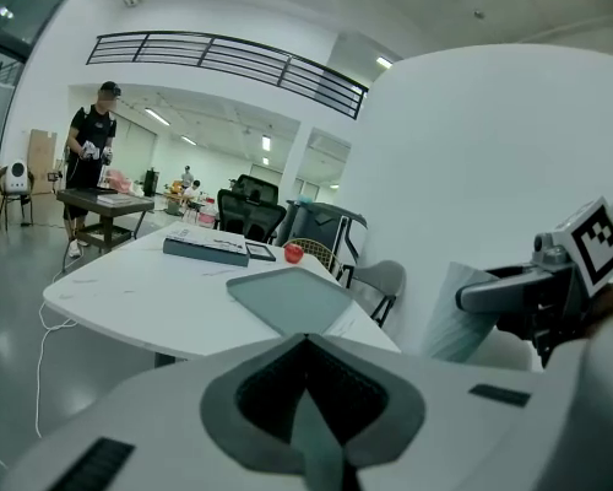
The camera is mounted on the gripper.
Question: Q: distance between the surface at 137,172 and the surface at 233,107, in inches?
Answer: Around 153.3 in

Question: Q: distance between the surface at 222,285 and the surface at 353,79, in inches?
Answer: Around 162.8 in

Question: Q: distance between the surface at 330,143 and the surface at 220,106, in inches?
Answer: Around 88.4 in

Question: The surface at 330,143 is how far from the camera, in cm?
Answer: Around 330.5 cm

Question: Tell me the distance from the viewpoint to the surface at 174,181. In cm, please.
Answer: Around 428.4 cm

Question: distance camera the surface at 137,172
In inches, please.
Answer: Around 161.8 in

